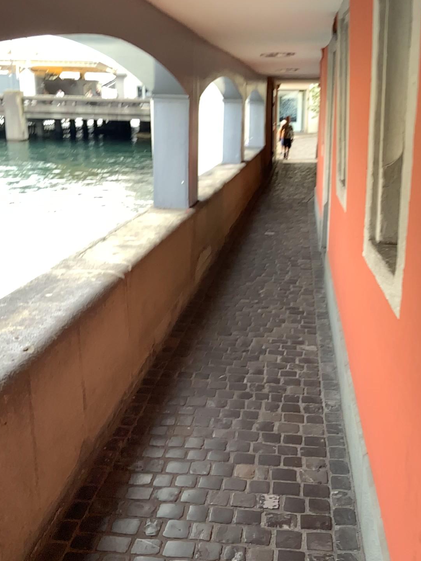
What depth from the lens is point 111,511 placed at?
92.2 inches

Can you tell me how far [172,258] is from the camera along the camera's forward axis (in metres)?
4.22

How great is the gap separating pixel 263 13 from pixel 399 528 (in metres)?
3.28

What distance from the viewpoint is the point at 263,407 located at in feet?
10.3

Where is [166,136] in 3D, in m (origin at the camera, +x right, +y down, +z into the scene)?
(-0.34, -1.12, 4.83)

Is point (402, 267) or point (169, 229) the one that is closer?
point (402, 267)

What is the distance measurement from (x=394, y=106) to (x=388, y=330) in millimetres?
830

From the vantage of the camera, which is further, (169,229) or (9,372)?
(169,229)

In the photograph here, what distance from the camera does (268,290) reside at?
491 centimetres

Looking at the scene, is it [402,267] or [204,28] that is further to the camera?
[204,28]

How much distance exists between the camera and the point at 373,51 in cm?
232

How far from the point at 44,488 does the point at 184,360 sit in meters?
1.59

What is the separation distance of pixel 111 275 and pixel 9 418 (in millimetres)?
1185

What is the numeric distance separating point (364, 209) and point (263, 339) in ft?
5.32

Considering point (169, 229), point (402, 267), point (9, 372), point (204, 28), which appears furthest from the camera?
point (204, 28)

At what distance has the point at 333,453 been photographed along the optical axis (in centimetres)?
270

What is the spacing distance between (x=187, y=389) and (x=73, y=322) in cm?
105

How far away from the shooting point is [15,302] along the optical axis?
2.60 meters

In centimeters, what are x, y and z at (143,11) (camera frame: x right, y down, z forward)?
(-34, -137, 316)

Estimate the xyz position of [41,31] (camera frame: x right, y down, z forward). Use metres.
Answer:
(-0.55, -0.82, 2.05)

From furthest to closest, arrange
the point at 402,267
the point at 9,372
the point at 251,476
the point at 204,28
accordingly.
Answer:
the point at 204,28, the point at 251,476, the point at 9,372, the point at 402,267

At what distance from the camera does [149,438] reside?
111 inches

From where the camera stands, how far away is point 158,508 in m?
2.35
